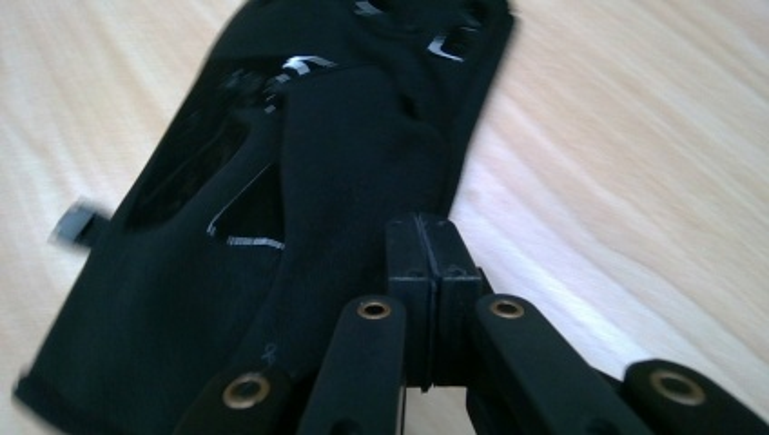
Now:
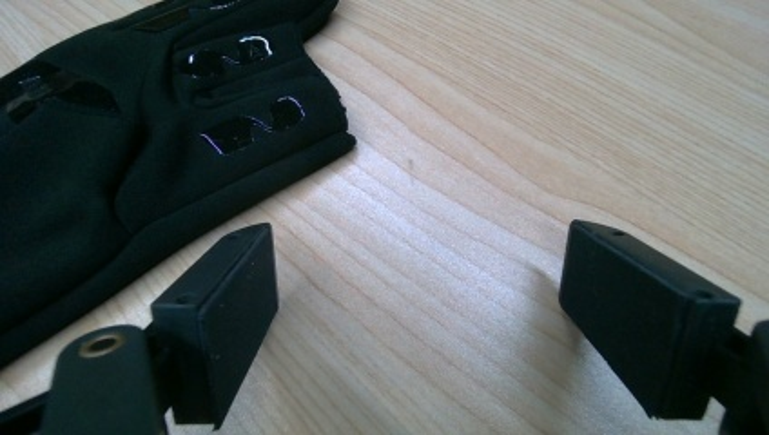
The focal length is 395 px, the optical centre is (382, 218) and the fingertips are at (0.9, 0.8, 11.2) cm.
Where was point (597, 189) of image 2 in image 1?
[650, 247]
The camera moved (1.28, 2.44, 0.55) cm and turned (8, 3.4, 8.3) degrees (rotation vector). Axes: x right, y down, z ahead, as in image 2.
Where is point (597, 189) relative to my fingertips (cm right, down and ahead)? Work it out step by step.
Same point in image 1: (650, 247)
Lens distortion: small
Corrected for the turn = (650, 247) rotated by (-8, -3.4, -8.3) degrees = (626, 264)
Disparity in y = 264 - 189 = 75 px
Pixels from centre = 264 - 218 = 46 px
Depth = (focal length × move down - pixels from centre × move ahead) / disparity = (395 × 2.44 - 46 × 0.55) / 75 = (963.8 - 25.3) / 75 = 938.5 / 75 = 12.5 cm
Right of the camera = (x - centre x) × depth / focal length = (597 - 382) × 12.5 / 395 = 6.8 cm
Down from the camera = (y - centre y) × depth / focal length = (189 - 218) × 12.5 / 395 = -0.9 cm
Offset = (right, down, depth) - fingertips = (6.8, -0.9, 12.5) - (0.9, 0.8, 11.2) = (5.9, -1.7, 1.3) cm
Between the fingers? no
